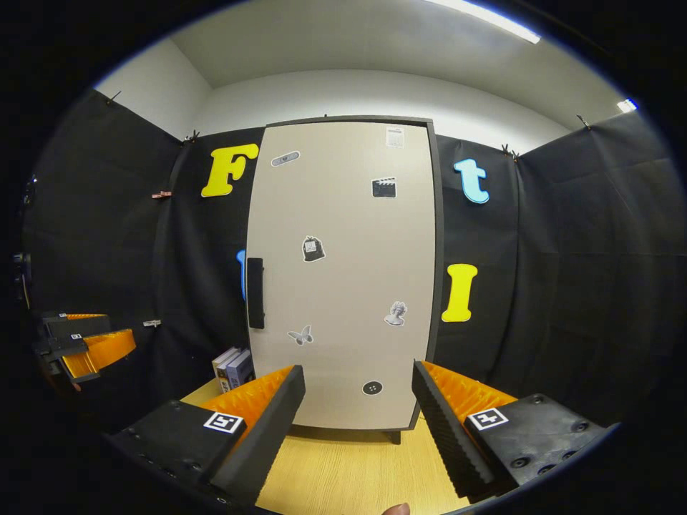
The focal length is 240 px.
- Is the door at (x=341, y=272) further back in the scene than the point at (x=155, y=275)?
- no
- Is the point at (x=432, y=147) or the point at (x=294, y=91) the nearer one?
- In the comparison between the point at (x=432, y=147) and the point at (x=294, y=91), the closer to the camera is the point at (x=432, y=147).
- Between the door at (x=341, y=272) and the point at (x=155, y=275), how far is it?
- The distance of the point at (x=155, y=275) from the door at (x=341, y=272) is about 99.3 cm.
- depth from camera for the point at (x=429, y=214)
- From the lens, the point at (x=429, y=214) is about 39.6 cm away.
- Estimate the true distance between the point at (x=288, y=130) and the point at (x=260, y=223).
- Between the point at (x=288, y=130) and the point at (x=260, y=223), the distance is 25.3 cm.
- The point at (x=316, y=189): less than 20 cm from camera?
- no
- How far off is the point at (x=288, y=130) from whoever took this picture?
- Along the camera's viewing axis, the point at (x=288, y=130) is 44.0 cm out.
